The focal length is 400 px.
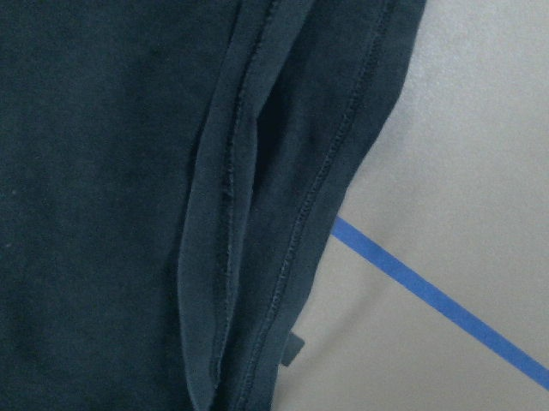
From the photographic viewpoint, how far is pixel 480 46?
0.208 meters

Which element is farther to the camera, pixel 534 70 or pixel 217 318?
pixel 534 70

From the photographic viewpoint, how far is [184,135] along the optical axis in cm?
17.9

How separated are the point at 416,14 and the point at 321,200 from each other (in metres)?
0.102

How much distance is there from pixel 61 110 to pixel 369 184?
0.148m

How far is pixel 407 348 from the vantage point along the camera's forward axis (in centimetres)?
21.5

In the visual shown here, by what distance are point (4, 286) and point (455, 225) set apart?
0.221 metres

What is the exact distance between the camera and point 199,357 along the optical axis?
7.18 inches

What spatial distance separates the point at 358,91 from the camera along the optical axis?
7.34 inches

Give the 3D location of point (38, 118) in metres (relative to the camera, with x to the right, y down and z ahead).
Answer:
(-0.102, -0.037, 0.170)

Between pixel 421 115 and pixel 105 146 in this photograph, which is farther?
pixel 421 115

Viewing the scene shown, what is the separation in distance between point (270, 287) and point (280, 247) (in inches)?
0.76

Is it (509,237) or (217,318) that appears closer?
(217,318)

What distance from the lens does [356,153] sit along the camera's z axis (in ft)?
0.636

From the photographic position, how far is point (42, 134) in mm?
171

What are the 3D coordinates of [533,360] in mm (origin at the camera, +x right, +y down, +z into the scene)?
(149, 90, 227)

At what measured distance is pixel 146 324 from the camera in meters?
0.185

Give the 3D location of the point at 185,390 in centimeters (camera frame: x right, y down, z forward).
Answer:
(-4.3, 8.9, 18.8)

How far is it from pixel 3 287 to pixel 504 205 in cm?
25.2

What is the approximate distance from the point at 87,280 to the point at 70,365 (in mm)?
40

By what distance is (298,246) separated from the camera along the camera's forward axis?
195 mm
